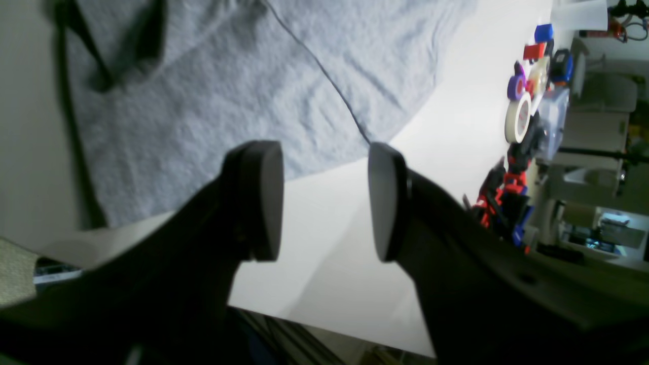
Question: How far off is the spot at (542, 46) from whoever took this picture? (Unit: m)
Answer: 0.641

Question: What's the distance to the spot at (598, 169) from the camera position? (Unit: m)
Answer: 3.808

Question: How long would a straight line from the spot at (588, 100) to the spot at (10, 226) be? (Unit: m)
Answer: 5.133

Question: What's the camera's distance to the spot at (113, 228)? (Unit: m)
Answer: 0.161

